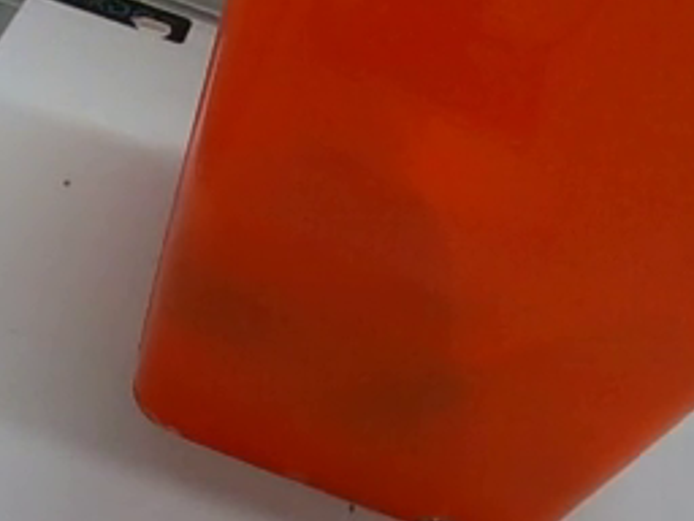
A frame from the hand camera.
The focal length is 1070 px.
Range to pixel (x=665, y=145)?
Answer: 38.0 cm
Looking at this photo, what's the depth of pixel (x=543, y=294)?
Answer: 43.3 cm
Is pixel (x=597, y=101) less than 20 cm from the camera? (yes/no)
Answer: no
Camera distance of pixel (x=69, y=386)?
Answer: 53.2 cm
How far away from the viewer does pixel (x=494, y=248) sit?
Answer: 42.1 cm
